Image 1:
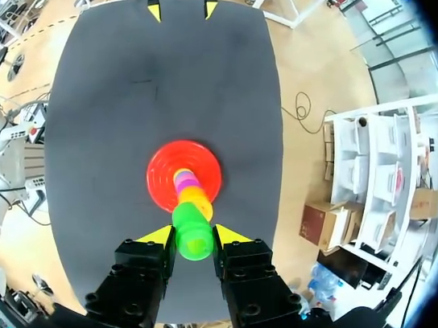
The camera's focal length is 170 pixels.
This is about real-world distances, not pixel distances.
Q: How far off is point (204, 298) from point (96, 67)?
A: 76.8 centimetres
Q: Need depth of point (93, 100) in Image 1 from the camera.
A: 32.7 centimetres
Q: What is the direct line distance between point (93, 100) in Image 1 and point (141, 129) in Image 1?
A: 16.7 centimetres
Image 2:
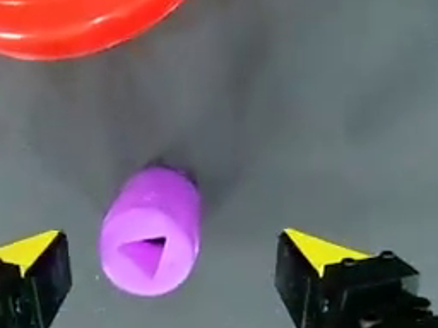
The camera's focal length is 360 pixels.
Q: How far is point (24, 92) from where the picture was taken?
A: 14.8 centimetres
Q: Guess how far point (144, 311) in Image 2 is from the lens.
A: 16.9 centimetres
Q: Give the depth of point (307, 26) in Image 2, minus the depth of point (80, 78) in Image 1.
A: -15.5 centimetres
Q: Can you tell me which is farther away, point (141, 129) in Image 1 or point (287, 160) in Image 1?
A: point (287, 160) in Image 1
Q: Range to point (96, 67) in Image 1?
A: 31.9 centimetres
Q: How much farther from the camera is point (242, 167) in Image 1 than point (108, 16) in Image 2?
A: 29.6 centimetres
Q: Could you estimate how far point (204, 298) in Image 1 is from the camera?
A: 42.6 centimetres
